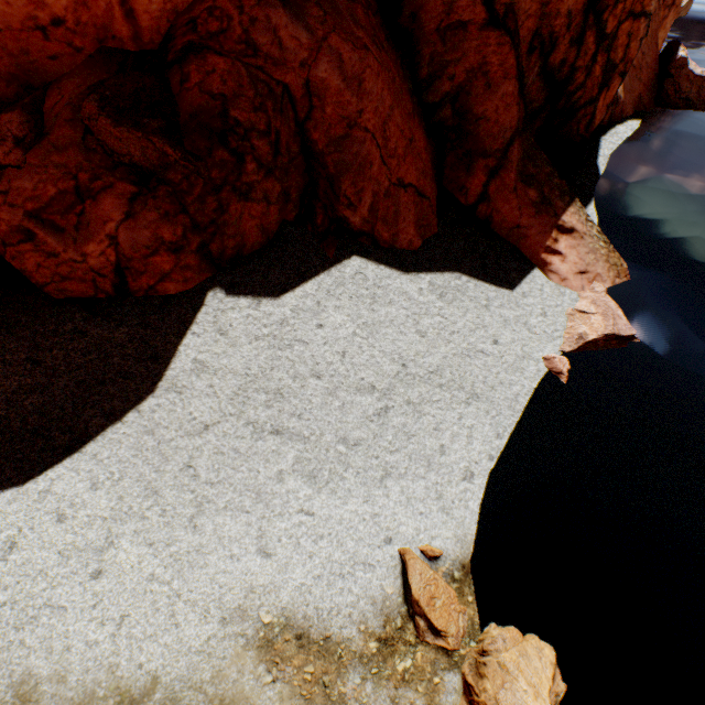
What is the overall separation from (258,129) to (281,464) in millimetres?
7432

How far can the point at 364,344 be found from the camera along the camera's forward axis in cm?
856

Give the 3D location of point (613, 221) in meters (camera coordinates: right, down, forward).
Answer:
(10.98, -5.50, 14.86)

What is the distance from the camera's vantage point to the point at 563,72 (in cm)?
1537

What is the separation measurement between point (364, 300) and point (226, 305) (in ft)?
11.0

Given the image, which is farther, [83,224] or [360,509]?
[83,224]

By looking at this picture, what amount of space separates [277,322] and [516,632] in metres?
7.59

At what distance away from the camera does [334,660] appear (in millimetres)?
5629

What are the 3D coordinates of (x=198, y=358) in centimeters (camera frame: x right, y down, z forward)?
(-333, 13, 764)

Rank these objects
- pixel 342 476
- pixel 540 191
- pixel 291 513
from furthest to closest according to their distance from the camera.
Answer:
pixel 540 191
pixel 342 476
pixel 291 513

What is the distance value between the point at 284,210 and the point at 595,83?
56.3 ft

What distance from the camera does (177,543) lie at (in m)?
6.09

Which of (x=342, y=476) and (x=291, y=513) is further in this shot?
(x=342, y=476)

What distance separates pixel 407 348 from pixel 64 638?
8011 millimetres

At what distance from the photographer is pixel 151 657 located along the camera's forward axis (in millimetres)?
5215

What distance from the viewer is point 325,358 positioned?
8.17 metres

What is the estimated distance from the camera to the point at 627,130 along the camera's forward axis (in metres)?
20.8

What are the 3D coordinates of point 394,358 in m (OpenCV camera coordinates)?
(1.05, 0.15, 8.69)

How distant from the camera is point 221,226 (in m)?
8.07

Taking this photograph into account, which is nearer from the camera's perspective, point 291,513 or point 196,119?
point 291,513

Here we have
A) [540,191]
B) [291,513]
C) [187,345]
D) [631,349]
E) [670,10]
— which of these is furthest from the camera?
[670,10]

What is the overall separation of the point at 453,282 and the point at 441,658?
28.0 ft

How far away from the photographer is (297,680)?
17.7 feet
